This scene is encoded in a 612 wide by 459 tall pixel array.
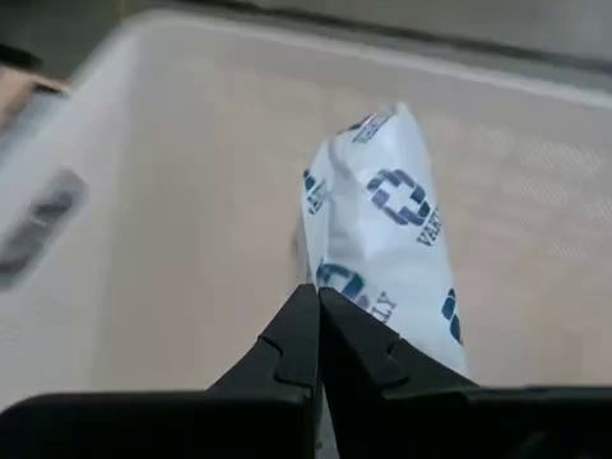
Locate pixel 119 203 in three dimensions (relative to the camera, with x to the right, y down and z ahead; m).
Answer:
(-0.132, -0.018, 0.284)

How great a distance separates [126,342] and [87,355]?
3.8cm

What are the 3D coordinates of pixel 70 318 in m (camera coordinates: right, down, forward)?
(-0.161, 0.060, 0.272)

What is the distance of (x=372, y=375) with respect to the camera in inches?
2.46

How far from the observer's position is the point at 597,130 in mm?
202

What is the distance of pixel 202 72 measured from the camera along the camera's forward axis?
280 mm

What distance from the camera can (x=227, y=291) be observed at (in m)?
0.385

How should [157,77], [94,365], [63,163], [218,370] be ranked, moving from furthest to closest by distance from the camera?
[218,370] → [94,365] → [157,77] → [63,163]

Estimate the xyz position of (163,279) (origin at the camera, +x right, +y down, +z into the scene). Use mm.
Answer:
(-124, 44, 354)

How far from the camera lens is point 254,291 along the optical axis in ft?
1.249

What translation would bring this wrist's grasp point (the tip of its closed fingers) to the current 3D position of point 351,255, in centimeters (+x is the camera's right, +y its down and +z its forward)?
(0.9, -1.1, 1.7)

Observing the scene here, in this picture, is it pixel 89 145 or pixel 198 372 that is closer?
pixel 89 145

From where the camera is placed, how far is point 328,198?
0.133 meters

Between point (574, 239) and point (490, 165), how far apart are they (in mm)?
76

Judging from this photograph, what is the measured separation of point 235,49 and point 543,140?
0.185 metres

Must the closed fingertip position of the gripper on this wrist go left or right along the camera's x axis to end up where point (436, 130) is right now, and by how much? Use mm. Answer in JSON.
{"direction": "right", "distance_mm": 71}

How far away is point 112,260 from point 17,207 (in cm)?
8.8

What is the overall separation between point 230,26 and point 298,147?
9.6cm

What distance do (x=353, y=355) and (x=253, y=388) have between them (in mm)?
20

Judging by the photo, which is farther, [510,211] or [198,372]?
[198,372]

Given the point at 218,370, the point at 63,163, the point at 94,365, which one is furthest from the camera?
the point at 218,370

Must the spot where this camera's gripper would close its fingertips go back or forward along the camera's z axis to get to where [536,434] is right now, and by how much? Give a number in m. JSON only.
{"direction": "back", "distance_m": 0.072}

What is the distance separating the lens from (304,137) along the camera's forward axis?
0.297m

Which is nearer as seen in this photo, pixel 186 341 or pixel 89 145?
pixel 89 145

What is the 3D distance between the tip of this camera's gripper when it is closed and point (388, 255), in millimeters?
30

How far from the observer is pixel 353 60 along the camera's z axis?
22.5 centimetres

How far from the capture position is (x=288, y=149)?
31.5 cm
